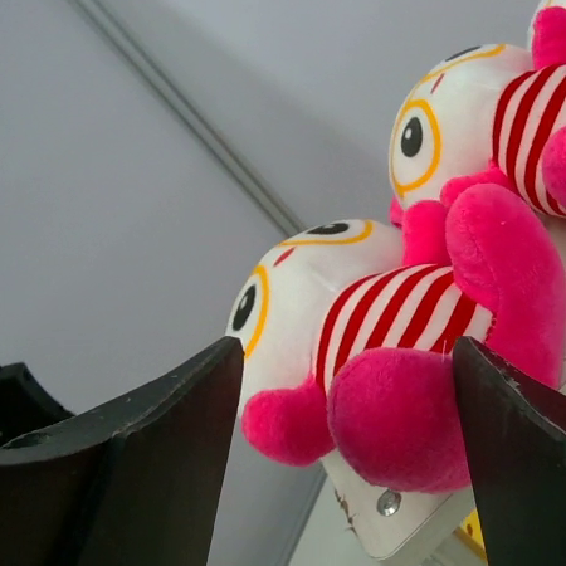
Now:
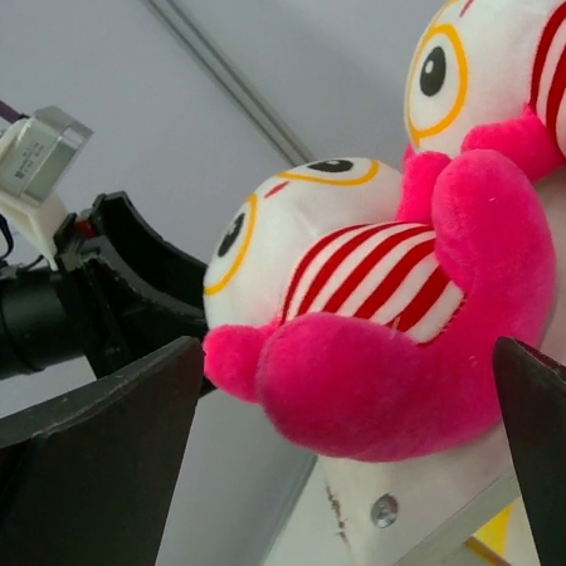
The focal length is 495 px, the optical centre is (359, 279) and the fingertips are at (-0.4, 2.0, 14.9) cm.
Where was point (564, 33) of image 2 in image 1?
[514, 104]
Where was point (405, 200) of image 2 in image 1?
[409, 247]
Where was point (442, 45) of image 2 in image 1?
[418, 116]
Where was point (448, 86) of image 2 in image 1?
[425, 148]
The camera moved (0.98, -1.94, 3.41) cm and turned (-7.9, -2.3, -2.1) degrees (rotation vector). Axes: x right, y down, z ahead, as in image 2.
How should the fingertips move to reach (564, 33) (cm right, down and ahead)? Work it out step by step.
In image 1: (514, 104)
Lens distortion: small
Without the rotation = (514, 104) rotated by (7.9, 2.3, 2.1) degrees = (555, 26)
Disparity in x = 555 - 564 = -9 px, too small to triangulate
Depth ~ 18.3 cm
Right of the camera ~ 7.7 cm
Down from the camera ~ -9.2 cm
Offset = (right, down, depth) - fingertips = (7.7, -9.2, 18.3) - (-0.4, 2.0, 14.9) = (8.1, -11.2, 3.4) cm
Between the fingers? no
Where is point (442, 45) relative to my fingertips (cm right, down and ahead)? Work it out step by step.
In image 1: (418, 116)
Lens distortion: small
Without the rotation = (418, 116) rotated by (7.9, 2.3, 2.1) degrees = (450, 38)
Disparity in x = 450 - 442 = 8 px, too small to triangulate
Depth ~ 22.6 cm
Right of the camera = (x - centre x) * depth / focal length = (442 - 359) * 22.6 / 495 = 3.8 cm
Down from the camera = (y - centre y) * depth / focal length = (45 - 279) * 22.6 / 495 = -10.7 cm
Offset = (right, down, depth) - fingertips = (3.8, -10.7, 22.6) - (-0.4, 2.0, 14.9) = (4.2, -12.7, 7.7) cm
Between the fingers? no
